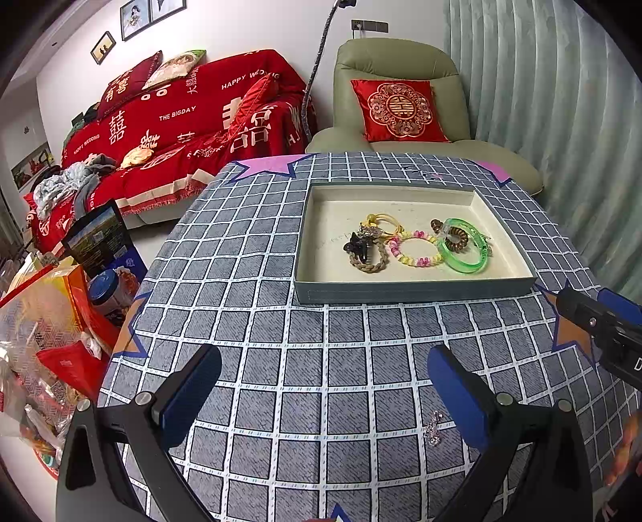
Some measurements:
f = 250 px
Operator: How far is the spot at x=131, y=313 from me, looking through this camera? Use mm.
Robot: approx. 253 millimeters
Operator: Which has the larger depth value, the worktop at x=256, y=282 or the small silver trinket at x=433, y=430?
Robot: the worktop
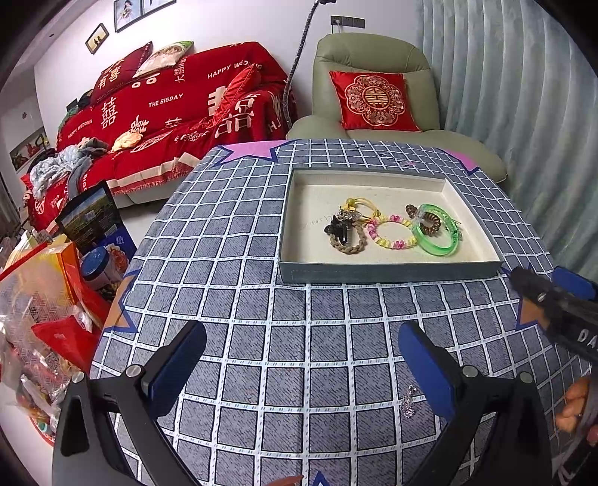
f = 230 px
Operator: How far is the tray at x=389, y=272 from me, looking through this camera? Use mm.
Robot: approx. 234 millimeters
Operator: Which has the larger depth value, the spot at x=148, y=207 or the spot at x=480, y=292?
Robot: the spot at x=148, y=207
